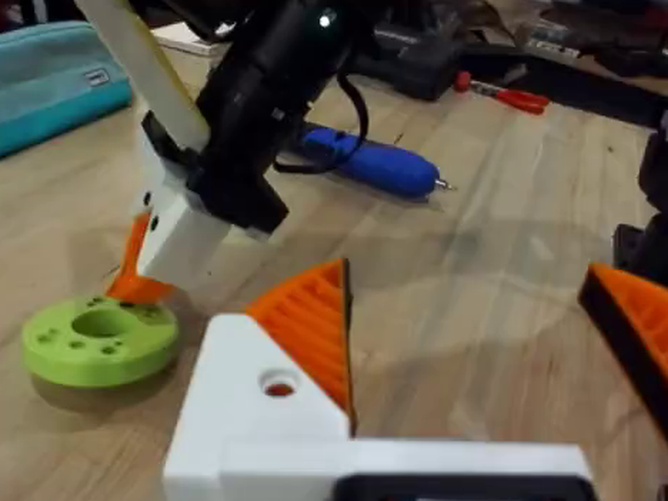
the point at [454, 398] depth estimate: 0.358 m
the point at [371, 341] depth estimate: 0.391 m
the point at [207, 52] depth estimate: 0.710 m
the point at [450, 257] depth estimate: 0.493 m
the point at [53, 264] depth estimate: 0.414 m
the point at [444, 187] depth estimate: 0.578 m
